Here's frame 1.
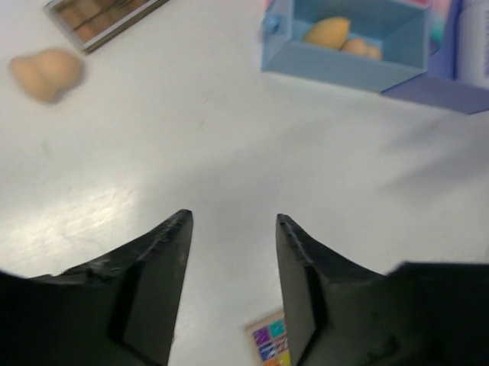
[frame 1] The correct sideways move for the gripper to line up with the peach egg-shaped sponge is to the right.
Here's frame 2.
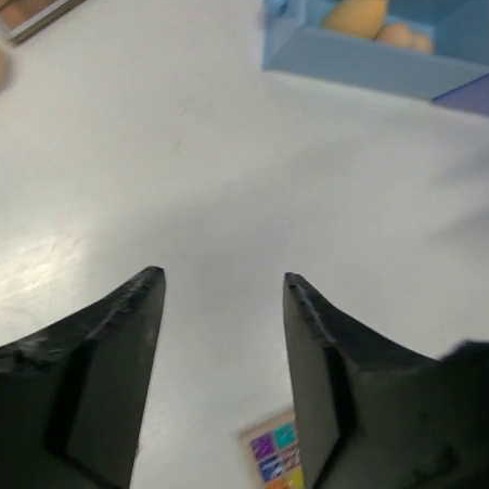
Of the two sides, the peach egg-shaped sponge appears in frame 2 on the right.
